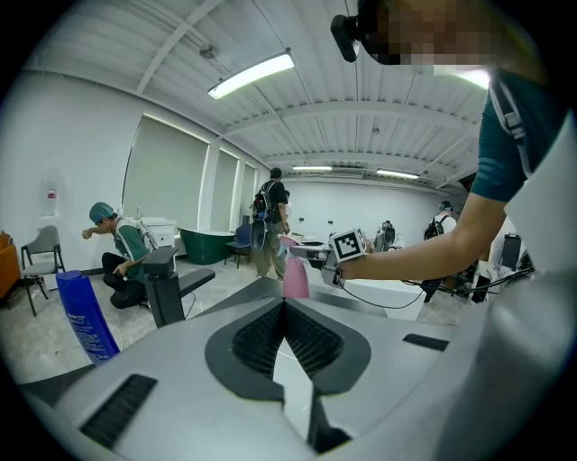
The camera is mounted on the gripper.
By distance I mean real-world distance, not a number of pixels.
The distance separating pixel (175, 208) and pixel (187, 131) is roughly 1.62 m.
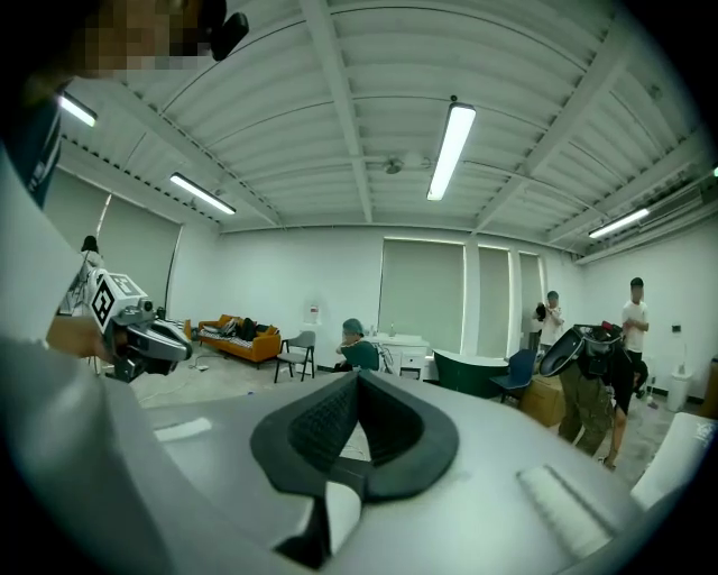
The distance separating pixel (466, 358) and pixel (321, 197) is roughly 3.51 m.
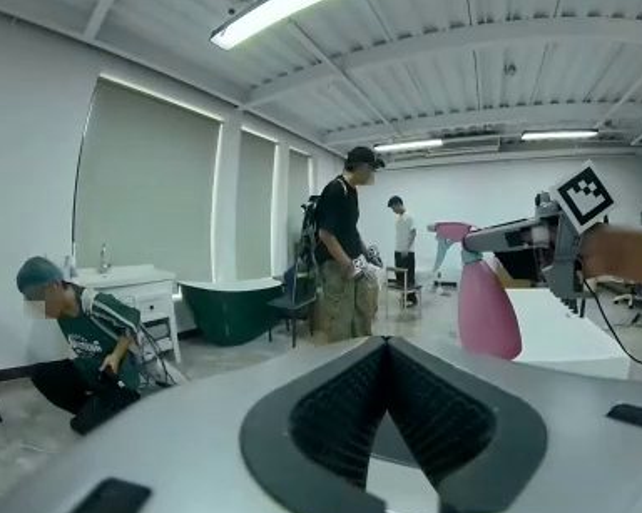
The distance separating pixel (515, 121) and pixel (321, 229) is roughly 3.27 m.
